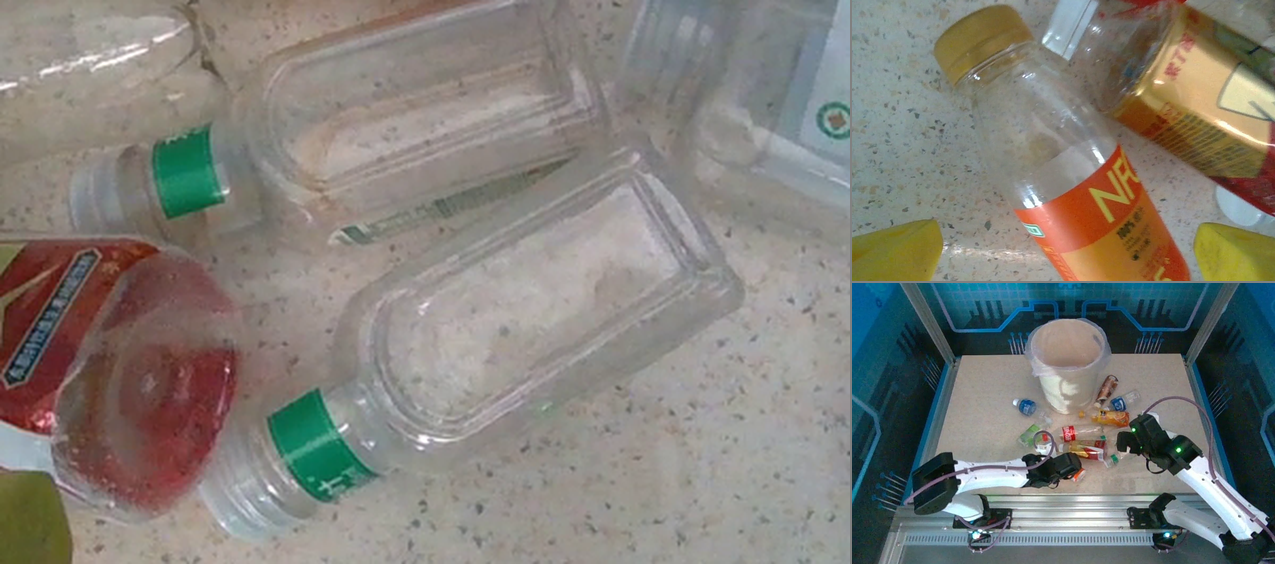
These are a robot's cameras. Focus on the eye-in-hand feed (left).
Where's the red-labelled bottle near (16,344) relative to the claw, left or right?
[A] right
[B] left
[B]
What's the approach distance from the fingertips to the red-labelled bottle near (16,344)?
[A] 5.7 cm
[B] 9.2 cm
[B]
